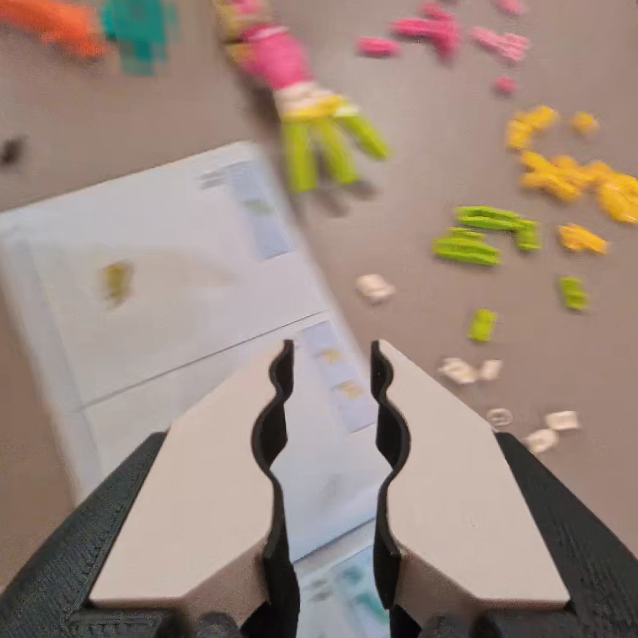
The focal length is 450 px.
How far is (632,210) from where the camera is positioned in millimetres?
256

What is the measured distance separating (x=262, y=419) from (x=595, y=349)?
0.659ft

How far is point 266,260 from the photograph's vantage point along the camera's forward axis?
223 mm

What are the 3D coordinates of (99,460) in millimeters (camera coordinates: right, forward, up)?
(-89, 176, -59)

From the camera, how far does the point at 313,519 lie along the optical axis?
0.170m

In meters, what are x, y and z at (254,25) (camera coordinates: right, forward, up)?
(-0.033, 0.261, 0.148)

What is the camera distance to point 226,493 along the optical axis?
7.7cm

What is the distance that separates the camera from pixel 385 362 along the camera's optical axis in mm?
120

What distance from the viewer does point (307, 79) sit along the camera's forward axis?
246 mm

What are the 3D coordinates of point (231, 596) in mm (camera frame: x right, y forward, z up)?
(-13, 63, -43)

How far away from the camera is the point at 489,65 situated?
0.962 feet

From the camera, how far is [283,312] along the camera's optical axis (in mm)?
212

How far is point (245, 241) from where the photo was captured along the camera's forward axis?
0.225 meters
